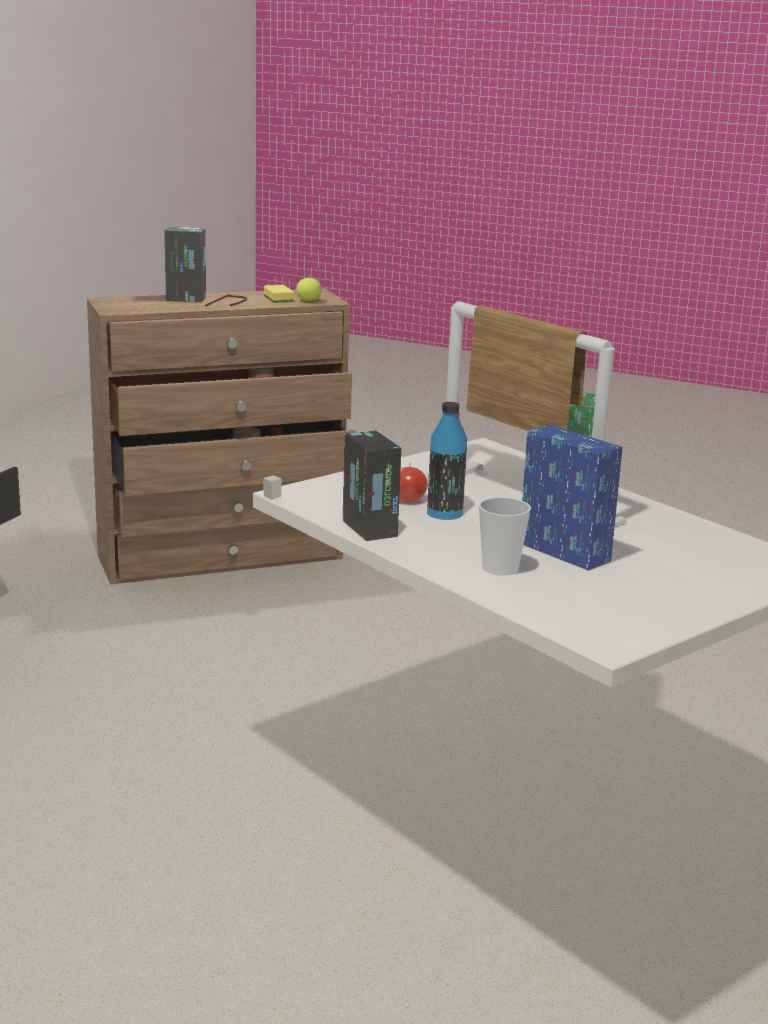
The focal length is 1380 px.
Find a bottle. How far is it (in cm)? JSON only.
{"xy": [447, 466], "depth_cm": 240.2}
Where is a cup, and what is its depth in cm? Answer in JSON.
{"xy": [502, 534], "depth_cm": 218.0}
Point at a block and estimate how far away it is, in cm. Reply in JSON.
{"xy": [272, 487], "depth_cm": 249.5}
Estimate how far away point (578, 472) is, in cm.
221.3
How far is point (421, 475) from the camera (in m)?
2.492
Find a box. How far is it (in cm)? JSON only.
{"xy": [571, 495], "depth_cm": 223.5}
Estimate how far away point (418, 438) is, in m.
4.957
